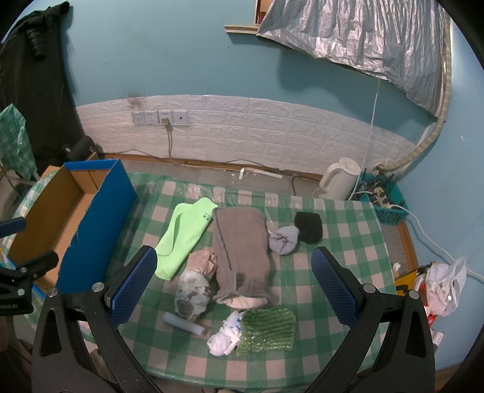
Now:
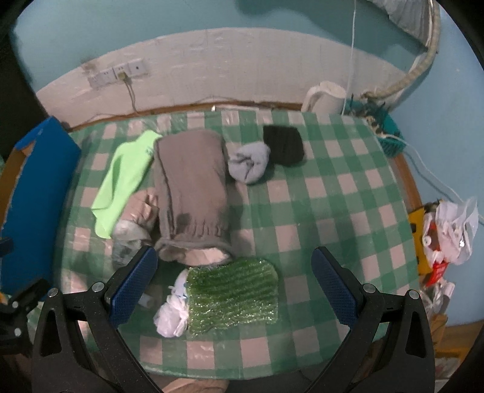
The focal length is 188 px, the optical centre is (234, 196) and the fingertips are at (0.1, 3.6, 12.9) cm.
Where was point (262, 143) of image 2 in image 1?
[294, 226]
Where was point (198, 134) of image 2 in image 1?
[248, 212]
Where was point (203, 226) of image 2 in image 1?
[254, 283]
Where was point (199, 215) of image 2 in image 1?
[251, 275]
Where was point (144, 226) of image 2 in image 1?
[206, 277]
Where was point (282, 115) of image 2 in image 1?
[310, 202]
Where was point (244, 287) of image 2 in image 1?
[275, 324]
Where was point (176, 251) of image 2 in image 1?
[229, 297]
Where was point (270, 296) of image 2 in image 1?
[289, 332]
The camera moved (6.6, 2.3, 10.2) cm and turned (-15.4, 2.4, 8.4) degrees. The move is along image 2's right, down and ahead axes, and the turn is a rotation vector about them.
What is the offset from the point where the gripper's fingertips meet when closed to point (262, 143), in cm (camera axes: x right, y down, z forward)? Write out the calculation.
Same point in image 1: (294, 226)
Lens distortion: too large to triangulate
Estimated depth ≈ 25.1 cm
Right of the camera ≈ 3.9 cm
Down from the camera ≈ -7.4 cm
Offset = (right, down, depth) − fingertips = (3.9, -7.4, 25.1) − (0.1, 3.6, 12.9) = (3.8, -11.0, 12.2) cm
If I closed now, would that point be between the fingertips? no
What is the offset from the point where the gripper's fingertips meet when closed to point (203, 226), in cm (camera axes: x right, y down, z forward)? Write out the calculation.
Same point in image 1: (254, 283)
Lens distortion: too large to triangulate
Estimated depth ≈ 19.1 cm
Right of the camera = (x − centre x) × depth ÷ focal length = (203 − 234) × 19.1 ÷ 188 = -3.1 cm
Down from the camera = (y − centre y) × depth ÷ focal length = (226 − 196) × 19.1 ÷ 188 = 3.0 cm
Offset = (right, down, depth) − fingertips = (-3.1, 3.0, 19.1) − (0.1, 3.6, 12.9) = (-3.2, -0.6, 6.2) cm
If I closed now, would that point be between the fingertips? no
